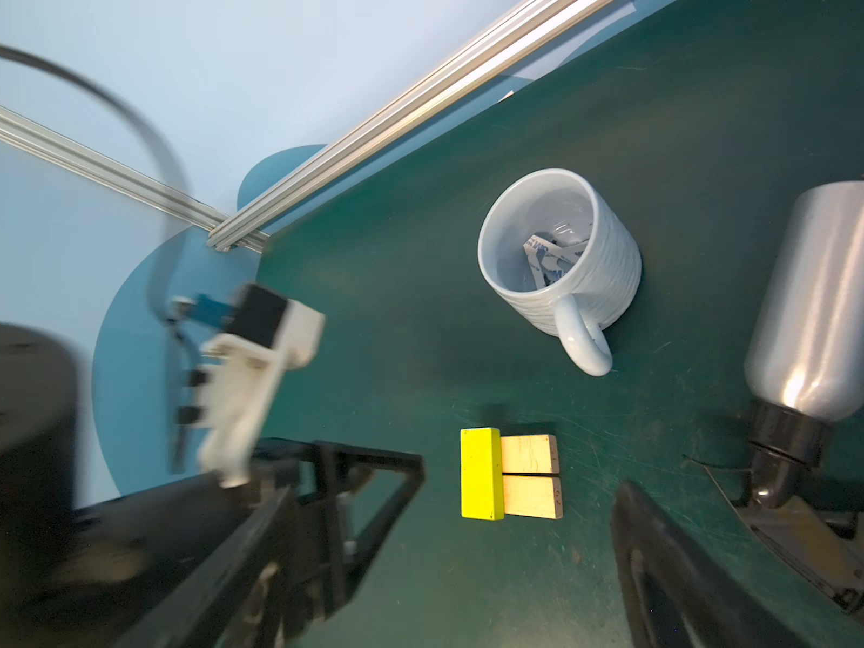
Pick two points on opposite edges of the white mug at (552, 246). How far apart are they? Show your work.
Real size ≈ 12.1 cm
Edge pixels: (498, 198), (624, 311)
Apparent size = √((624 - 498)² + (311 - 198)²) = 169 px
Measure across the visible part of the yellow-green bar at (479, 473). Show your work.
Real size ≈ 3.2 cm
Edge pixels: (461, 474), (501, 473)
Apparent size = √((501 - 461)² + (474 - 473)²) = 40 px
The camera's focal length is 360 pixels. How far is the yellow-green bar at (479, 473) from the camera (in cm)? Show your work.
Distance = focal length · real size / apparent size = 360 · 3.2 / 40 = 28.8 cm
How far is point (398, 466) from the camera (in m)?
0.212
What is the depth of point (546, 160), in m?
0.373
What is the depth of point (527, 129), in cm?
40.3
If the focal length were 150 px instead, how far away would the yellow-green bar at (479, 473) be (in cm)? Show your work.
Distance = focal length · real size / apparent size = 150 · 3.2 / 40 = 12.0 cm
